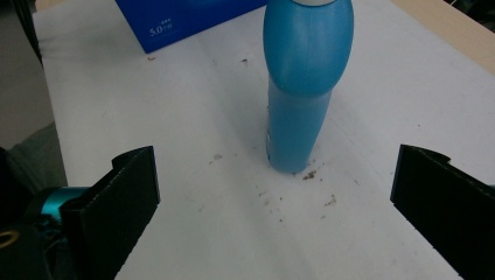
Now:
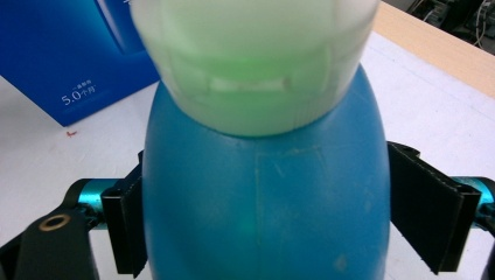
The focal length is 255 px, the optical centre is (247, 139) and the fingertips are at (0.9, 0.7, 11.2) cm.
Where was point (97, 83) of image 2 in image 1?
[175, 21]
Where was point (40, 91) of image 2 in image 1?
[138, 23]
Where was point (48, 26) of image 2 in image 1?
out of view
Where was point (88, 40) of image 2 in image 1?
out of view
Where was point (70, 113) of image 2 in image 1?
[152, 43]
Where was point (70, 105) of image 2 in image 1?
[154, 36]
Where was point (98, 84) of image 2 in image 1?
[175, 22]
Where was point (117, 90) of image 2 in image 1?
[186, 29]
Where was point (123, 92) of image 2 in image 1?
[190, 31]
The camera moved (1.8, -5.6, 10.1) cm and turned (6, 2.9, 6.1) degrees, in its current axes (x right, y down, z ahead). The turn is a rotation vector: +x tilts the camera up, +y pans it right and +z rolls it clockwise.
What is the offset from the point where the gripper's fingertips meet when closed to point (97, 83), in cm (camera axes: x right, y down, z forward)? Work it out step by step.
Match in image 1: (175, 21)
Lens distortion: small
Without the rotation = (175, 21) rotated by (-6, -2.9, -6.1) degrees = (154, 59)
Parallax in x = 154 − 97 = 57 px
Pixels from centre = 154 − 247 = -93 px
Depth = (focal length × move right − pixels from centre × move ahead) / parallax = (255 × 1.8 − (-93) × 10.1) / 57 = (459 − (-939.3)) / 57 = 1398.3 / 57 = 24.5 cm
Right of the camera ≈ -14.5 cm
Down from the camera ≈ -5.5 cm
Offset = (right, down, depth) − fingertips = (-14.5, -5.5, 24.5) − (0.9, 0.7, 11.2) = (-15.4, -6.2, 13.3) cm
If I closed now, would that point be between the fingertips? no
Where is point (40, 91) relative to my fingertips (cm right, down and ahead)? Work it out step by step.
Match in image 1: (138, 23)
Lens distortion: small
Without the rotation = (138, 23) rotated by (-6, -2.9, -6.1) degrees = (117, 64)
Parallax in x = 117 − 40 = 77 px
Pixels from centre = 117 − 247 = -130 px
Depth = (focal length × move right − pixels from centre × move ahead) / parallax = (255 × 1.8 − (-130) × 10.1) / 77 = (459 − (-1313)) / 77 = 1772 / 77 = 23.0 cm
Right of the camera ≈ -18.9 cm
Down from the camera ≈ -4.4 cm
Offset = (right, down, depth) − fingertips = (-18.9, -4.4, 23.0) − (0.9, 0.7, 11.2) = (-19.8, -5.1, 11.8) cm
If I closed now, would that point be between the fingertips? no
